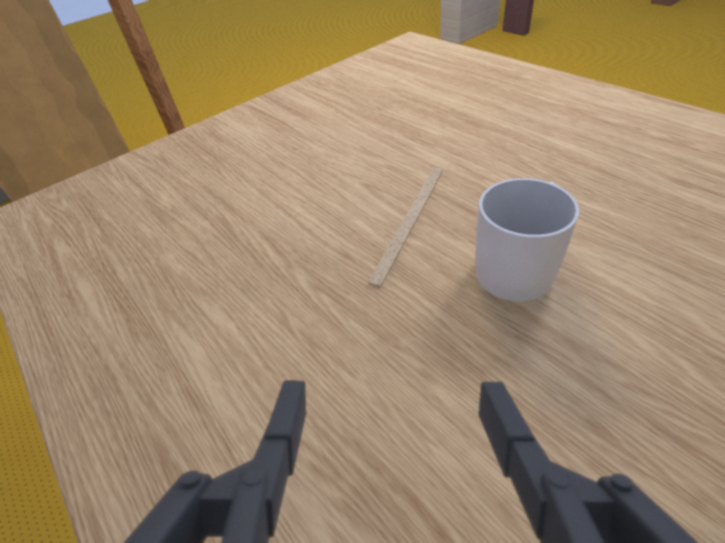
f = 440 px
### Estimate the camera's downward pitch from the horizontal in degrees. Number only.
46

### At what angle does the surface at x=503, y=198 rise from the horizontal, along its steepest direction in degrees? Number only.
90

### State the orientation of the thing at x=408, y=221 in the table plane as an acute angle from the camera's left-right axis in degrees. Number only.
66

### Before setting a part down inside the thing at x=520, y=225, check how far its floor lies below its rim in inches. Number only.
3.1

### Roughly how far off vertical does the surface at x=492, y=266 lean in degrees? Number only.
3

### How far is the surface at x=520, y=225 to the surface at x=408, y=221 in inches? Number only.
4.8

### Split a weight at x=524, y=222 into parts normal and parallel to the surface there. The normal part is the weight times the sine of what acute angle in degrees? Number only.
3

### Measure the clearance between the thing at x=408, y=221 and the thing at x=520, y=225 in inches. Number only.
3.1

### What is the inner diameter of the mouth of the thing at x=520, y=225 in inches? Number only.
2.9

